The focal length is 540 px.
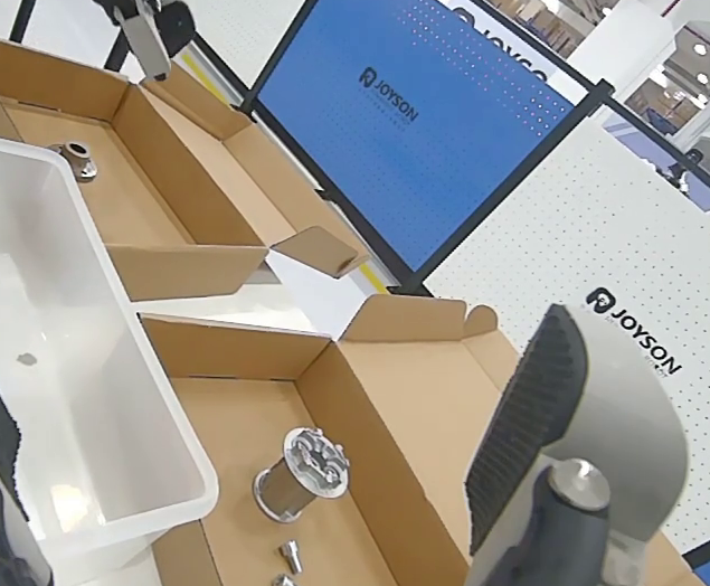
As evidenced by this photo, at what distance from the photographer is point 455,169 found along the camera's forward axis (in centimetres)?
260.1

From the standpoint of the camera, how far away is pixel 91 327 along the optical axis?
32.9cm

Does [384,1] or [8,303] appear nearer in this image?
[8,303]

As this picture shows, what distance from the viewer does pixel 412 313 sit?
54.4cm

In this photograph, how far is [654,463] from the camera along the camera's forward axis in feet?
0.269

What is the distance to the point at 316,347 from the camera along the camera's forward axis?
502 mm

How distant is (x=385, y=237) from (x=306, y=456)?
2.457 meters

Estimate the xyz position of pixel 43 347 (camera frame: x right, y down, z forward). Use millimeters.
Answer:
(-221, 41, 354)

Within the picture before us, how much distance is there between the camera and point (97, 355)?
0.320 metres

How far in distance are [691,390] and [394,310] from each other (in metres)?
1.728

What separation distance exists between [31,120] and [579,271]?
1.968 meters

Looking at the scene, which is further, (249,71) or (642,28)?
(642,28)

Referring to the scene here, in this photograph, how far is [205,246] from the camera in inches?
19.07

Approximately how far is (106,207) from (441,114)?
7.894ft

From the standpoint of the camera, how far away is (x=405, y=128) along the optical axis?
2803 mm

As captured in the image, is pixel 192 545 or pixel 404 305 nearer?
pixel 192 545

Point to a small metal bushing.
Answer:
(75,156)

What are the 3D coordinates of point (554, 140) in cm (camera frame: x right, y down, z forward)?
(81.4, -62.0, 230.9)
